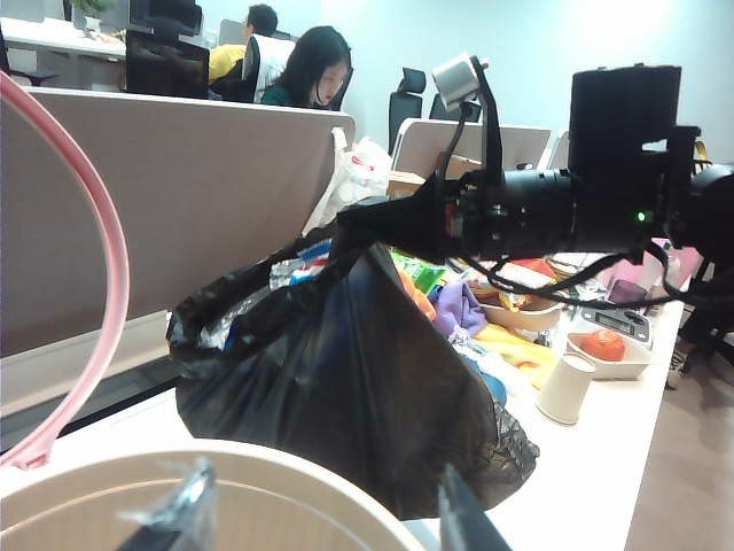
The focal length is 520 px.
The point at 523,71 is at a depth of 442.6 centimetres.
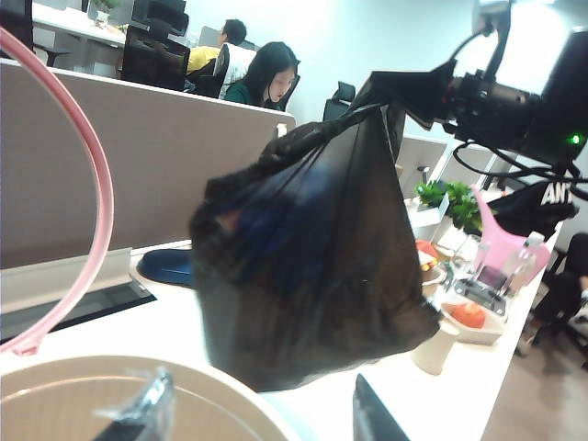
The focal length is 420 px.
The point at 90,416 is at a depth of 28.9 centimetres.
